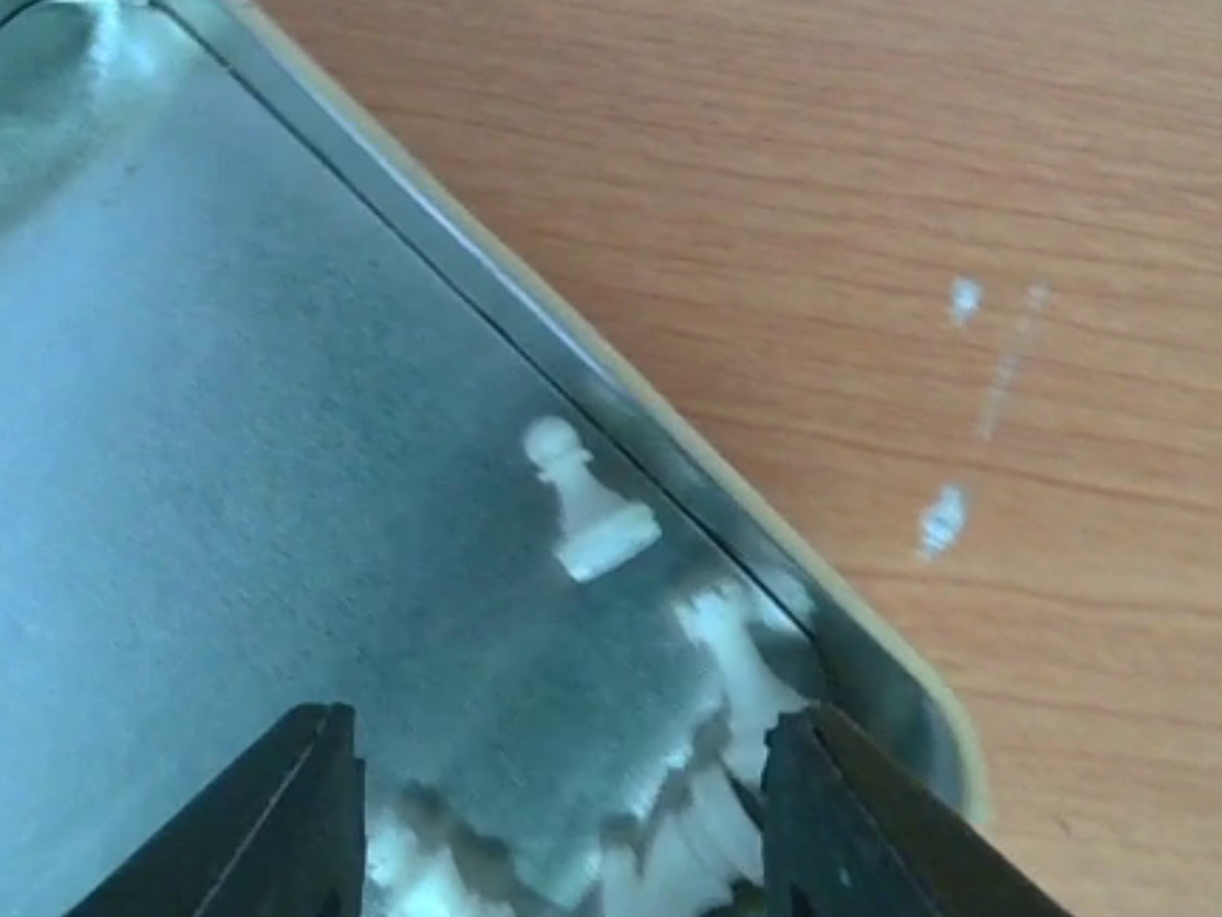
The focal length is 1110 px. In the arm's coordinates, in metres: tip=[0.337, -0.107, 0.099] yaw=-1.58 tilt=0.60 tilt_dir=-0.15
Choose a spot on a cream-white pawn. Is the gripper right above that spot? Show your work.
Cream-white pawn: at (606, 527)
Where the gripper would land: (517, 678)
Offset right in the picture ≈ 0.014 m
Offset up in the picture ≈ 0.023 m
Picture right, in the arm's axes = (cos(yaw), sin(yaw)) = (cos(-1.58), sin(-1.58)) = (-0.009, -1.000)
Picture up, in the arm's axes = (-sin(yaw), cos(yaw)) = (1.000, -0.009)
Move = offset right × picture right + offset up × picture up = 0.014 × (-0.009, -1.000) + 0.023 × (1.000, -0.009) = (0.023, -0.014) m
New position = tip + move = (0.337, -0.107) + (0.023, -0.014) = (0.360, -0.121) m
Length of the move = √(0.023² + (-0.014)²) = 0.027 m
Lined up (within 0.02 m)? 0.027 ≥ 0.02, so no
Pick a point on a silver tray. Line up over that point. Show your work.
Silver tray: at (97, 391)
Where the gripper would land: (517, 678)
Offset right in the picture ≈ -0.068 m
Offset up in the picture ≈ 0.045 m
Picture right, in the arm's axes = (cos(yaw), sin(yaw)) = (cos(-1.58), sin(-1.58)) = (-0.009, -1.000)
Picture up, in the arm's axes = (-sin(yaw), cos(yaw)) = (1.000, -0.009)
Move = offset right × picture right + offset up × picture up = -0.068 × (-0.009, -1.000) + 0.045 × (1.000, -0.009) = (0.046, 0.068) m
New position = tip + move = (0.337, -0.107) + (0.046, 0.068) = (0.383, -0.039) m
Length of the move = √(0.046² + 0.068²) = 0.082 m
Lined up to begin with (within 0.02 m)? 0.082 ≥ 0.02, so no
